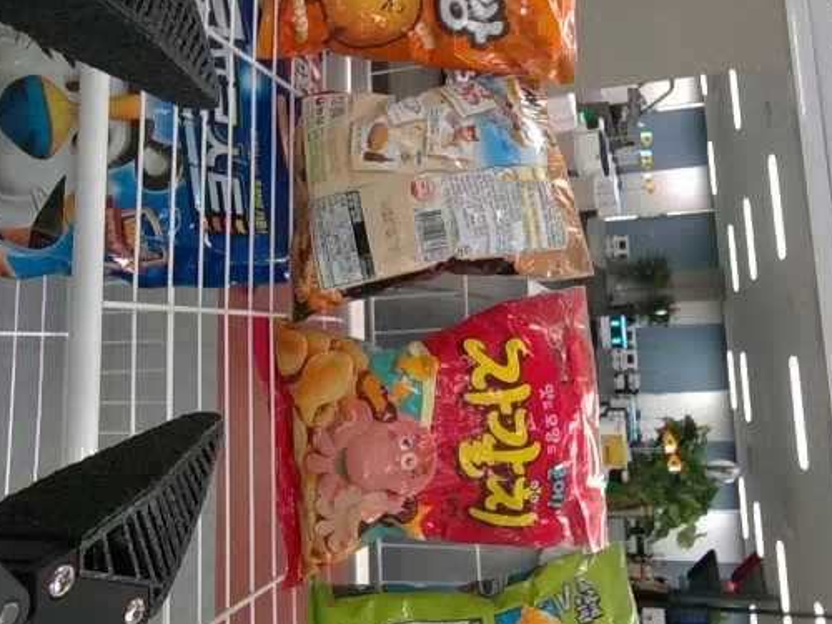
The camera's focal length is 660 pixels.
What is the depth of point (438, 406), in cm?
40.2
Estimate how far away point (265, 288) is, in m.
0.49
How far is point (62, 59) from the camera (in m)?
0.44
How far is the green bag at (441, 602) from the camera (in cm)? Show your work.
True size ≈ 21.4 cm
Opposite edges: (313, 602), (633, 602)
Size in the image = 633 - 313 = 320 px
Distance from the camera = focal length * true size / size in the image = 660 * 21.4 / 320 = 44.1 cm
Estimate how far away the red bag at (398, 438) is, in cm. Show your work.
True size ≈ 21.0 cm
Opposite edges: (280, 452), (598, 417)
Size in the image = sqrt((598 - 280)^2 + (452 - 417)^2) = 320 px
Distance from the camera = focal length * true size / size in the image = 660 * 21.0 / 320 = 43.3 cm
